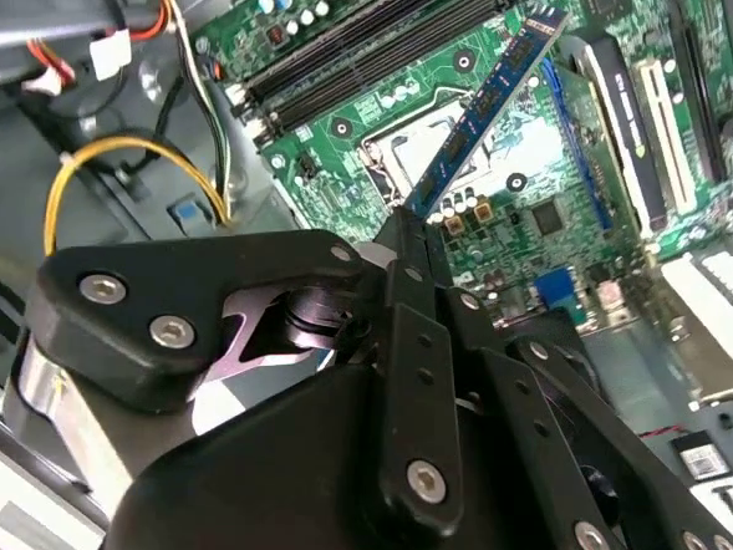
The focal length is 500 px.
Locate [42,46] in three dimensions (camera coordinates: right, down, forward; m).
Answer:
(-0.137, -0.097, 0.207)

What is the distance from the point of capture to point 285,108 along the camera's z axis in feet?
0.892

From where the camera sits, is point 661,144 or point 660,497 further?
point 661,144

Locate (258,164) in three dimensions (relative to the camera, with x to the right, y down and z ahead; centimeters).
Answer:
(-6.7, -6.8, 30.5)

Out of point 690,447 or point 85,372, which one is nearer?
point 85,372

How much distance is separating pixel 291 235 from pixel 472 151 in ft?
0.290

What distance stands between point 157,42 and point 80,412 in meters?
0.262

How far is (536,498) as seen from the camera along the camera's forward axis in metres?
0.071

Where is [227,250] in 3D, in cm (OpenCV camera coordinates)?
(-2.8, -0.5, 9.8)

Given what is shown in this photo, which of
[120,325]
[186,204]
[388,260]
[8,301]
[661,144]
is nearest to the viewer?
[120,325]

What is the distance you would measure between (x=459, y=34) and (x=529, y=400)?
0.213m

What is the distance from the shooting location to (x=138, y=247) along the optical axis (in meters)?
0.087

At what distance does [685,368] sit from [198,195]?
29.4cm

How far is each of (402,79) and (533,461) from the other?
0.230m

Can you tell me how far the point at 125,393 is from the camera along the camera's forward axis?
7.2 cm

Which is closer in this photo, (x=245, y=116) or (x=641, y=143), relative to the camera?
(x=641, y=143)

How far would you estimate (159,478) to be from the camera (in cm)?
5.8

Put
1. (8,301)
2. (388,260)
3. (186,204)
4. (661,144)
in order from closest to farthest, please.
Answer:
1. (388,260)
2. (8,301)
3. (661,144)
4. (186,204)

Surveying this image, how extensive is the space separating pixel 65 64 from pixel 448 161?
18.0 cm

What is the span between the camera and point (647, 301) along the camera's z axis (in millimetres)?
265

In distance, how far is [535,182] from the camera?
286 mm

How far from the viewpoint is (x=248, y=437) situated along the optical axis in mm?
68

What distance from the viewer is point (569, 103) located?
240mm
